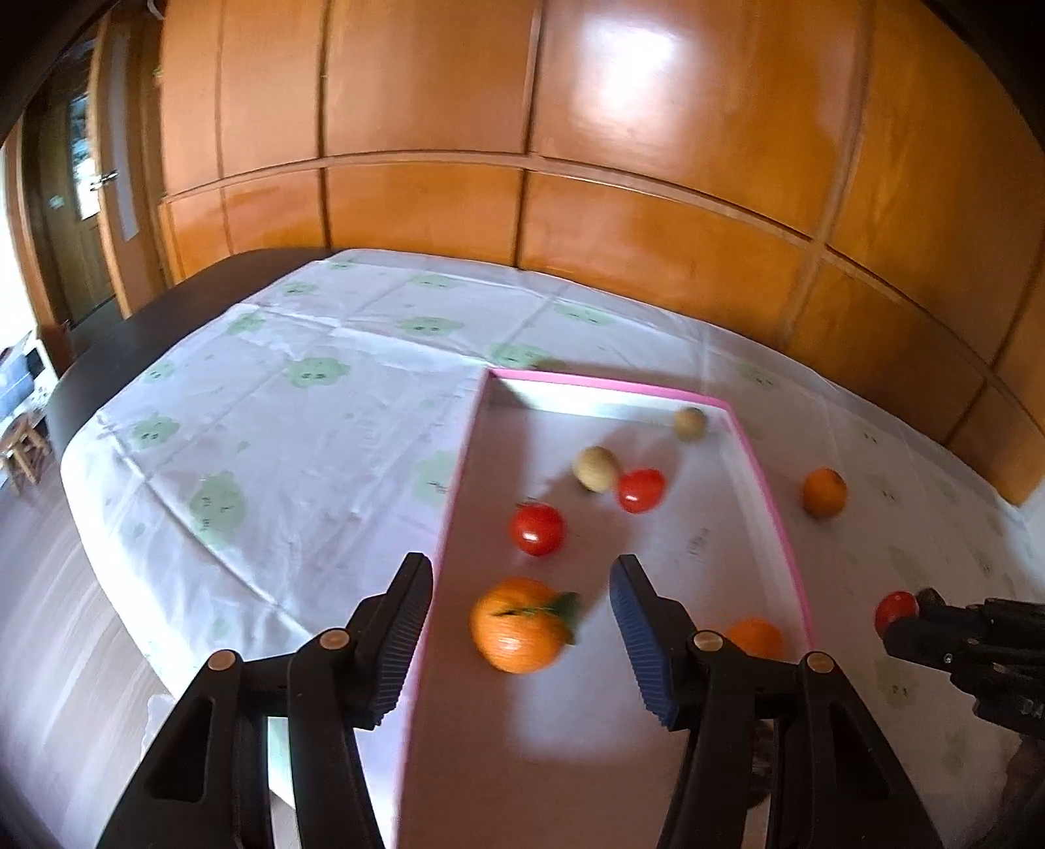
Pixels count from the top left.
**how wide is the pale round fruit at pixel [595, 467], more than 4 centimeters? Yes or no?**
no

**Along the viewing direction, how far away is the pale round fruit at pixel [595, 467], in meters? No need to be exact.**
roughly 0.23 meters

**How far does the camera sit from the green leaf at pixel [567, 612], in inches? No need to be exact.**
roughly 6 inches

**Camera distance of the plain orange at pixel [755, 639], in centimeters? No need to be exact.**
roughly 15 centimeters

